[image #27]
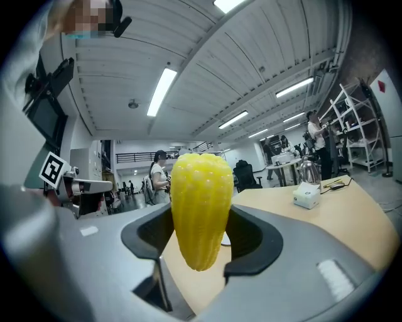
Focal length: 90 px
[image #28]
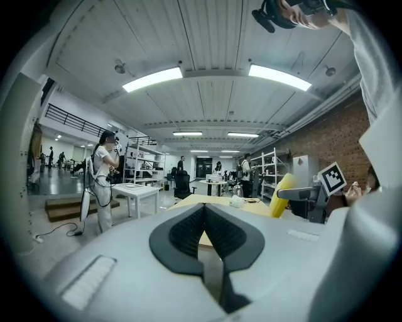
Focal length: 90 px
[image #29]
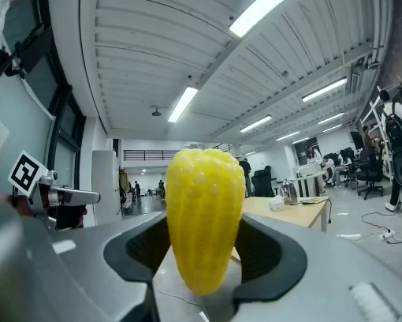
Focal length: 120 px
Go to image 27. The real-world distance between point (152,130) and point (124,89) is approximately 188 cm.
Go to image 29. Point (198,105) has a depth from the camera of 276 cm.
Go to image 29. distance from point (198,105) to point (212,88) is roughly 65 cm
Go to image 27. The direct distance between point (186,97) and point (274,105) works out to 346 cm.
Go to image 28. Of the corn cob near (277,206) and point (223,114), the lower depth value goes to the corn cob near (277,206).
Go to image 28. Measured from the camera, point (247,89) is 168 cm away.
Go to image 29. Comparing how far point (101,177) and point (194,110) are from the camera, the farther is point (194,110).
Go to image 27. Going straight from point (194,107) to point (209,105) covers 43 cm.
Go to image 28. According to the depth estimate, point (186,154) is 572 cm from the camera.
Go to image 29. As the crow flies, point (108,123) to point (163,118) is 160 cm.
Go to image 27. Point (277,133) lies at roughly 421 cm from the camera.
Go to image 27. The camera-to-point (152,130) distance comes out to 314 cm.
